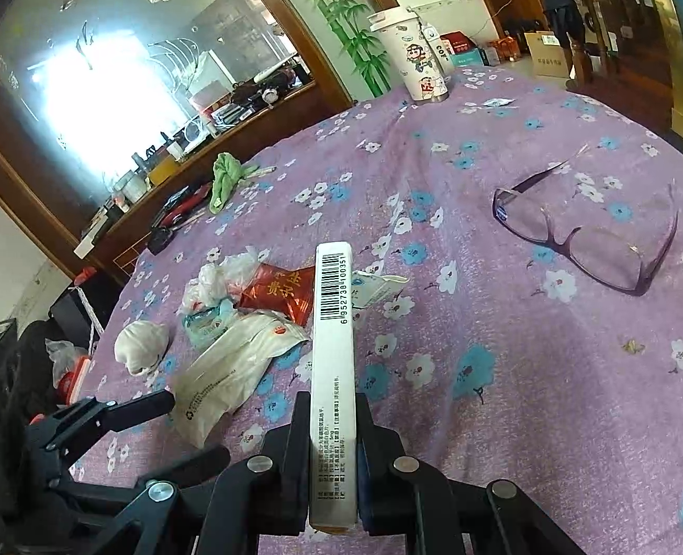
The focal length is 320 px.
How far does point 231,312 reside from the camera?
0.916 ft

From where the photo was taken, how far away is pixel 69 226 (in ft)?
3.45

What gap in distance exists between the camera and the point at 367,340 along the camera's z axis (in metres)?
0.21

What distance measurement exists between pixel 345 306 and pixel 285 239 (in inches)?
10.35

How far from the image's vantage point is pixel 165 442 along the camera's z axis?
0.23m

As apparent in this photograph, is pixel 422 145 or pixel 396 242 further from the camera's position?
pixel 422 145

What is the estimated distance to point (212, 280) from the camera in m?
0.28

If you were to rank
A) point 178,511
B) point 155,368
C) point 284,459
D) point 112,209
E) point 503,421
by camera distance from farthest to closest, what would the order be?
point 112,209
point 155,368
point 503,421
point 284,459
point 178,511

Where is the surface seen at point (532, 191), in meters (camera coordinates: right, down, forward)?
(0.157, -0.075, 0.226)

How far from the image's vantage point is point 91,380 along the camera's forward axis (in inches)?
15.28

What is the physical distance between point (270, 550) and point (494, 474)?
130 millimetres

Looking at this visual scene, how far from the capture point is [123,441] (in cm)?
25.3

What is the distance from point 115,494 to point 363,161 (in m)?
0.43

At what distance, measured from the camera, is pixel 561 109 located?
28.6cm

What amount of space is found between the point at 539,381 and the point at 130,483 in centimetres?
34.2

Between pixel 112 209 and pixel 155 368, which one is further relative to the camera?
pixel 112 209

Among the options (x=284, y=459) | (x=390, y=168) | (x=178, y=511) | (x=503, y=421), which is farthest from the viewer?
(x=390, y=168)

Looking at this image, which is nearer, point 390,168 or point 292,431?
point 292,431

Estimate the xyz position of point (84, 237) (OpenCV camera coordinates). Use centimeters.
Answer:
(-106.7, -20.9, 102.5)

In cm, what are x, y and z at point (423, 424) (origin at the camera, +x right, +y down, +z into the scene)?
(4.4, 7.6, 15.1)

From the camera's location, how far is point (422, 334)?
19.1cm

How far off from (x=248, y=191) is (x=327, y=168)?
0.19 m

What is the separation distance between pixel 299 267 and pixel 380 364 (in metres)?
0.15
